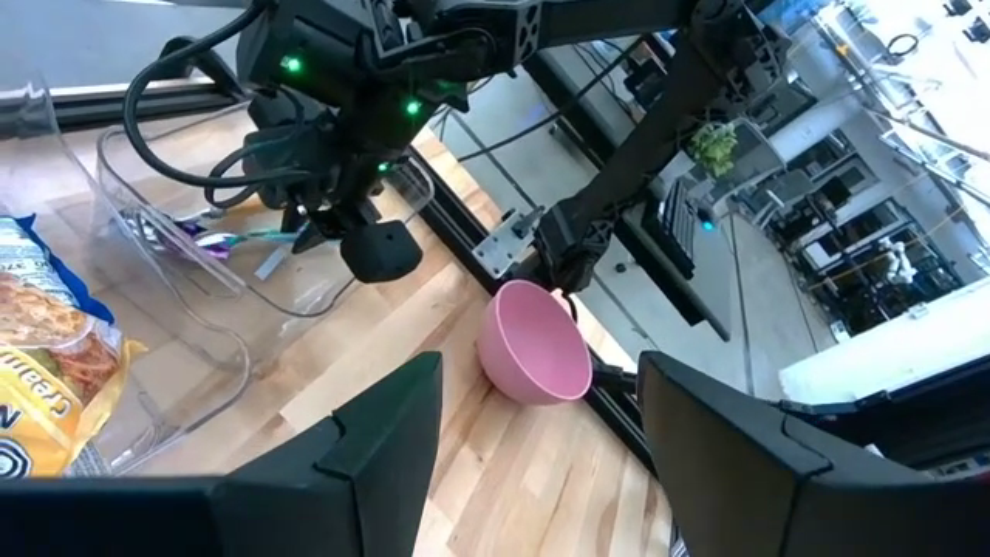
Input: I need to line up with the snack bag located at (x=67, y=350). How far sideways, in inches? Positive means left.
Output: 8.7
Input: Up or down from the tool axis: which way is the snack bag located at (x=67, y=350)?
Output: down
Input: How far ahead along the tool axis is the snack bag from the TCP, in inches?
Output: 4.7
